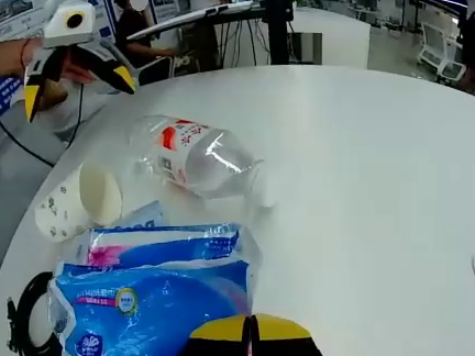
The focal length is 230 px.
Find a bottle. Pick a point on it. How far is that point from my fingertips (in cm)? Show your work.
Where the fingertips would meet: pixel (263, 305), depth ≈ 12.8 cm
Bottle: pixel (197, 156), depth ≈ 17.4 cm
Forward = object depth − fingertip depth = 17.4 − 12.8 = 4.6 cm
Right of the fingertips ≈ -4.8 cm
Down from the fingertips ≈ -9.7 cm
Total distance = √(forward² + right² + down²) = √(4.6² + (-4.8)² + (-9.7)²) = 11.8 cm
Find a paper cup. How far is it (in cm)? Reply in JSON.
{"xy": [85, 201], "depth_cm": 16.3}
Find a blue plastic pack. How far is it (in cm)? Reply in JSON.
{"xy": [134, 316], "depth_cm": 11.4}
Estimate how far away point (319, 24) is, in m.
1.262
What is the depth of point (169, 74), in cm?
140.0
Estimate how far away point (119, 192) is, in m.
0.234
